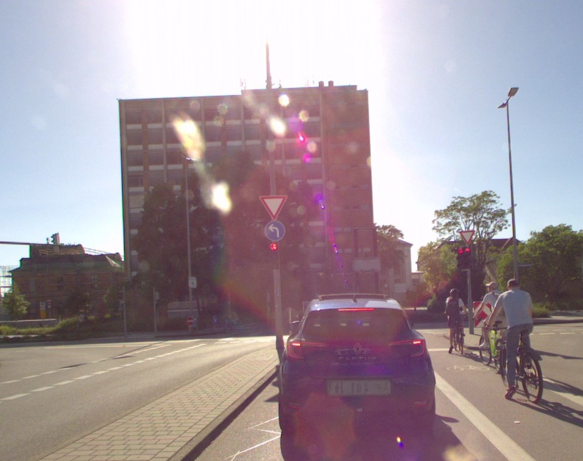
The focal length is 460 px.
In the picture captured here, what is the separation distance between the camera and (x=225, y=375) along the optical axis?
8782mm

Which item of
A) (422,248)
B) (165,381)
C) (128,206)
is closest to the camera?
(165,381)

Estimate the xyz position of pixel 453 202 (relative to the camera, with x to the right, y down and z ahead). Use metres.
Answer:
(23.54, -3.97, 65.87)

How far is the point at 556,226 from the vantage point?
42548mm

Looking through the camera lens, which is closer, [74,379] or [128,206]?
[74,379]

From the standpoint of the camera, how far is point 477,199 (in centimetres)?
6335

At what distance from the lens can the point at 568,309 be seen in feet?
132

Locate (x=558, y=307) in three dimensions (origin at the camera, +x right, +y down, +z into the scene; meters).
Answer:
(25.66, 7.20, 41.35)

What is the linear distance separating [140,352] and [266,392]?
11120 millimetres

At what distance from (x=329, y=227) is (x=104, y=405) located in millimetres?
73916

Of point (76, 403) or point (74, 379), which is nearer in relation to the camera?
point (76, 403)

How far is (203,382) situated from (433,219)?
64.5 metres

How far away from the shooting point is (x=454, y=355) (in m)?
11.2

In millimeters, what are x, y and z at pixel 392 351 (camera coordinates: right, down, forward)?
(1084, 1274, 4764)

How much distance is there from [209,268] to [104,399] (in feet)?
141

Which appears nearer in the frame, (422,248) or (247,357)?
(247,357)

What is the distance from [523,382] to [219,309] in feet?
207

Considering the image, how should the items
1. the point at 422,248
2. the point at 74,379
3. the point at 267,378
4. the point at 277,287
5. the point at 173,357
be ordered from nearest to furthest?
1. the point at 267,378
2. the point at 74,379
3. the point at 173,357
4. the point at 277,287
5. the point at 422,248

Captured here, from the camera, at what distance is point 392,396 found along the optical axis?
181 inches

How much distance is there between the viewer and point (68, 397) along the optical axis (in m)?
8.28

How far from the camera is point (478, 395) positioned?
6.62m

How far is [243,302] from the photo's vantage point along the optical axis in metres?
52.5

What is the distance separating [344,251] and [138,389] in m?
72.0
